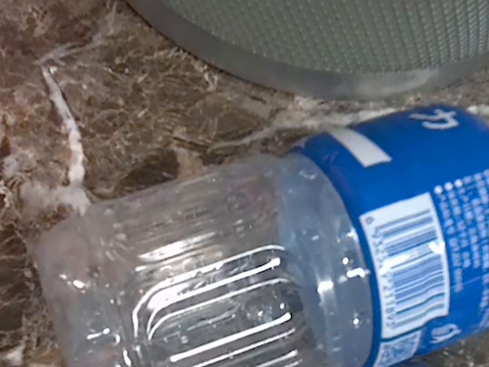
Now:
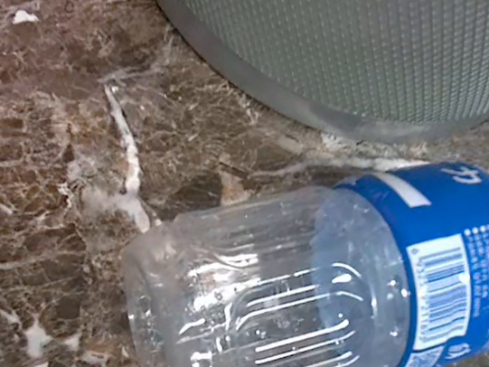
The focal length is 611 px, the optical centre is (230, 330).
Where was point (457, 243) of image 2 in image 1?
[425, 205]
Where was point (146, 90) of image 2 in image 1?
[89, 67]
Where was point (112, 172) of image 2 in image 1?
[53, 162]
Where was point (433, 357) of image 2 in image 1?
[411, 344]
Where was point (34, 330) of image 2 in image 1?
out of view
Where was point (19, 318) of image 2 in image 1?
out of view
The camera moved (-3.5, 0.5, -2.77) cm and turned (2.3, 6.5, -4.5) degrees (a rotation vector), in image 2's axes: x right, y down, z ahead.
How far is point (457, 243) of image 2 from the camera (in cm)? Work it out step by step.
Match in image 1: (425, 205)
Lens distortion: small, but non-square pixels can throw off triangulation
Depth: about 17.9 cm
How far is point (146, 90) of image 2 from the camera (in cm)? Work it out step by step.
Match in image 1: (89, 67)
Lens distortion: small, but non-square pixels can throw off triangulation
Depth: about 24.1 cm
